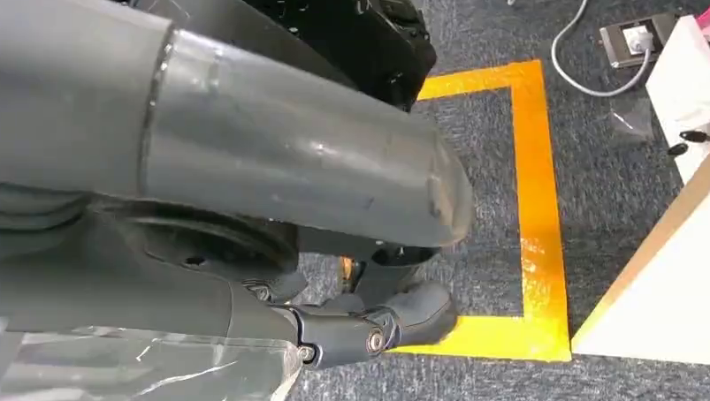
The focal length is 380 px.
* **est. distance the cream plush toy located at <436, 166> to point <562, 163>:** Not in the image.
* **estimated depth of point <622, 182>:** 71.1 centimeters.
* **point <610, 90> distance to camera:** 81.8 centimeters.
